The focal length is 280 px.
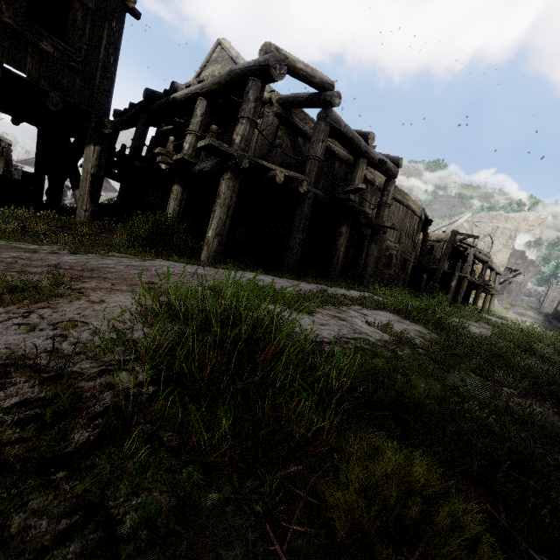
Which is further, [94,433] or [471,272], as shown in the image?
[471,272]

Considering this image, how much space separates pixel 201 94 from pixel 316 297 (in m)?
6.75

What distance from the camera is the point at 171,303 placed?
2.57 m

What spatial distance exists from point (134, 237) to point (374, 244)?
27.7 feet

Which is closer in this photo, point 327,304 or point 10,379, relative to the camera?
point 10,379

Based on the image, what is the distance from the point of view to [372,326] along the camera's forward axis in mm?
4246

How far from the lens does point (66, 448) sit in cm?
116

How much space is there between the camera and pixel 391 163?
34.6ft

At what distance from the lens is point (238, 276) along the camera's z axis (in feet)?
16.8

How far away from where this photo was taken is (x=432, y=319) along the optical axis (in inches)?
215

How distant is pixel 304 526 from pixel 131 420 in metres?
0.93

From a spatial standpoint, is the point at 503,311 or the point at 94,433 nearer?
the point at 94,433

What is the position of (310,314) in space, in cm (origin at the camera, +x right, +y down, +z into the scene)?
(42, 48, 390)

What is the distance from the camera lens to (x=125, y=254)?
15.0ft

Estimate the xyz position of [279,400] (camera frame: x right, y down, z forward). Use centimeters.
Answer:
(0, 75, 175)

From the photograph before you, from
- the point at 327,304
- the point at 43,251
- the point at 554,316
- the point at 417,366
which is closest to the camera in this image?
the point at 417,366

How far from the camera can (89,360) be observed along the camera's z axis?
1678 millimetres

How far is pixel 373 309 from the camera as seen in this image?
20.6 feet

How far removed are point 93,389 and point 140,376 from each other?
0.31 meters

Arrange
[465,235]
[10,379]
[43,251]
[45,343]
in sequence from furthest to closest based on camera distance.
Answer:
1. [465,235]
2. [43,251]
3. [45,343]
4. [10,379]

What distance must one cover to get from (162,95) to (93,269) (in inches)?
391

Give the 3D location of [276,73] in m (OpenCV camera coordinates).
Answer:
(-0.07, -4.49, 6.07)

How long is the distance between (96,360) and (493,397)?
4235 millimetres
